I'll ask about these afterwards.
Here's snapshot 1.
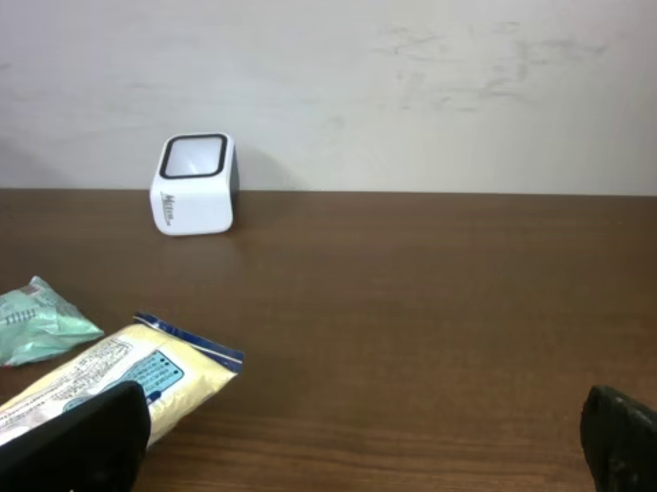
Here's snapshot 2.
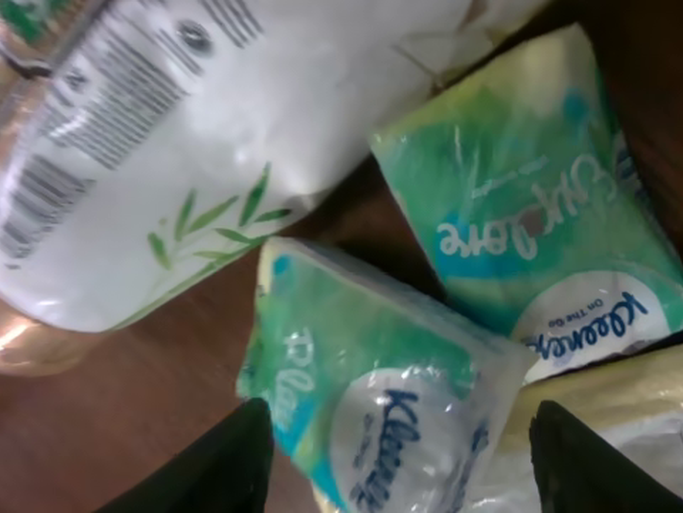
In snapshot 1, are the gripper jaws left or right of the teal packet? right
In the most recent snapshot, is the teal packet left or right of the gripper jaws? right
